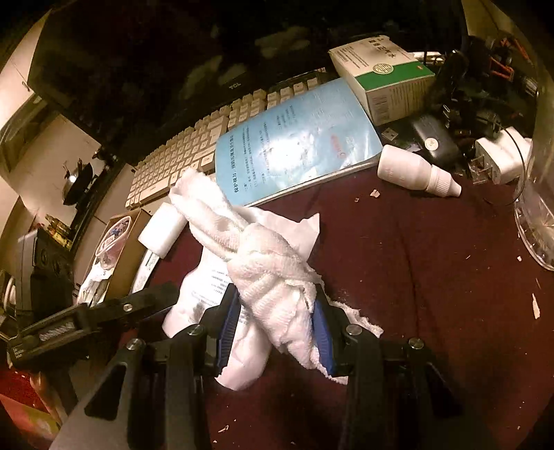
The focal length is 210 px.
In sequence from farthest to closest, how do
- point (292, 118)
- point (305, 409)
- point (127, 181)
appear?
point (127, 181) → point (292, 118) → point (305, 409)

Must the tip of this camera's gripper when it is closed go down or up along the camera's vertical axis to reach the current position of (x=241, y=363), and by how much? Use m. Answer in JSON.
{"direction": "down", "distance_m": 0.044}

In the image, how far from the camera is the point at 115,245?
23.8cm

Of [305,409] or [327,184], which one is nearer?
[305,409]

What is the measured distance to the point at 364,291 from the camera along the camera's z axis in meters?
0.112

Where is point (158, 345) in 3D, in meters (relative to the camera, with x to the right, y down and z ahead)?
(-0.048, 0.046, 0.068)

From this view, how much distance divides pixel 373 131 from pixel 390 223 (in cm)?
8.1

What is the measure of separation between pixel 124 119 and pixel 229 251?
397mm

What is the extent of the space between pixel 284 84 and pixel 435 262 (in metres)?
0.270

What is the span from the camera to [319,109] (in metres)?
0.178

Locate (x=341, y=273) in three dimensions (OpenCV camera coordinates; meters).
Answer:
(0.040, 0.025, 0.125)

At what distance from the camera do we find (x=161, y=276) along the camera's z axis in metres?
0.217

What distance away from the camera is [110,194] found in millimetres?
899

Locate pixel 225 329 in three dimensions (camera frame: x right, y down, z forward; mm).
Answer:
(-21, 41, 82)

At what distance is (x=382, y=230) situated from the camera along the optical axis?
0.123 m

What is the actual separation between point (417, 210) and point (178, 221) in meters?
0.238

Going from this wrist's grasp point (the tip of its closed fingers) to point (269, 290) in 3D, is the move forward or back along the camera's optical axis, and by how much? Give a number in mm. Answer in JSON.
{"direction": "back", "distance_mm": 21}

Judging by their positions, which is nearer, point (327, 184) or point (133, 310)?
point (133, 310)

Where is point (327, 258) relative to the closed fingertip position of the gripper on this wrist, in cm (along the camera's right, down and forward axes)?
(3.2, -1.9, 0.5)

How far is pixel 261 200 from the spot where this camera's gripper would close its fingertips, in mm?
88

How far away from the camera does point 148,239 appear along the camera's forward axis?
24.0 centimetres

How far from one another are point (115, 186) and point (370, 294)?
1295 millimetres

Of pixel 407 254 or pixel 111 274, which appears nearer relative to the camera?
pixel 407 254

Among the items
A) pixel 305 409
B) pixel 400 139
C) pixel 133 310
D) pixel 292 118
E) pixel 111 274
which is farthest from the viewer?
pixel 111 274

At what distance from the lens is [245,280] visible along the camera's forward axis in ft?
0.362

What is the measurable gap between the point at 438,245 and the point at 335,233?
0.070m

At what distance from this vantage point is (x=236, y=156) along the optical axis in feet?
0.708
